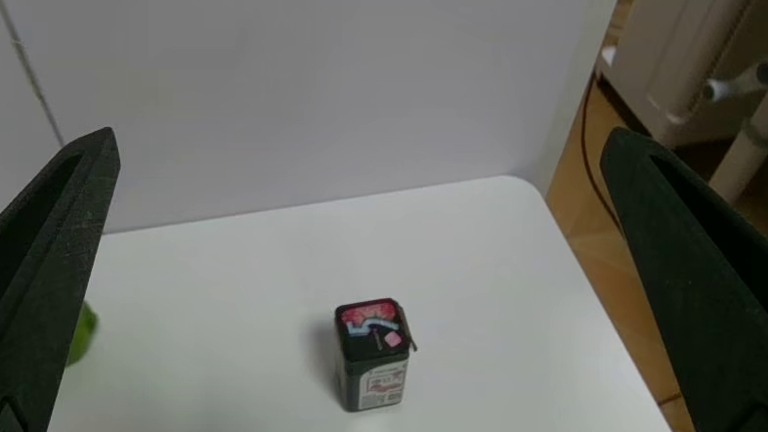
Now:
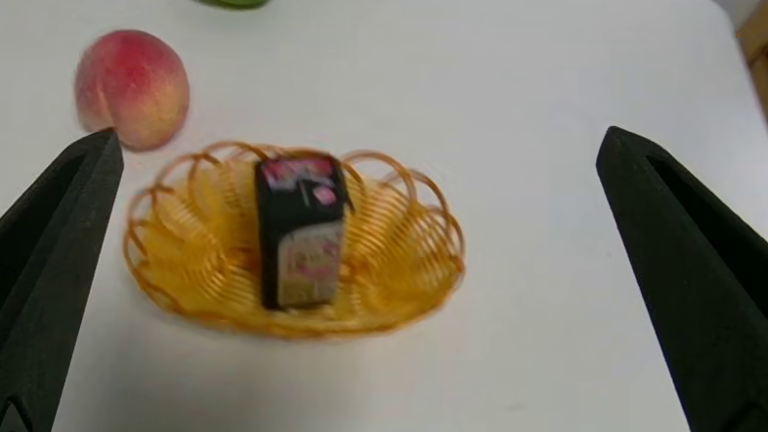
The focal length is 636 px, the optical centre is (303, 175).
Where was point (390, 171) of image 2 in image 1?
out of view
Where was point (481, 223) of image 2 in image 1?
out of view
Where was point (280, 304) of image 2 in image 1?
out of view
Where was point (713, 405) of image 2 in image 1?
on the gripper
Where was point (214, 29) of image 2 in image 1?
hidden
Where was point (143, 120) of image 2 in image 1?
out of view
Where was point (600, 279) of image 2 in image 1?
out of view
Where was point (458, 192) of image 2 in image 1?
out of view
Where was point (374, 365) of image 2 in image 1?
out of view
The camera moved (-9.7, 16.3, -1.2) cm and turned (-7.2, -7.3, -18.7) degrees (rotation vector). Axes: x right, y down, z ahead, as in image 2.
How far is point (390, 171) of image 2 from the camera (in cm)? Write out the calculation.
Same point in image 1: out of view, so can't triangulate
Depth ≈ 43.7 cm
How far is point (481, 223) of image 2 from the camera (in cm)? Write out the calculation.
Same point in image 1: out of view, so can't triangulate
Depth ≈ 41.8 cm
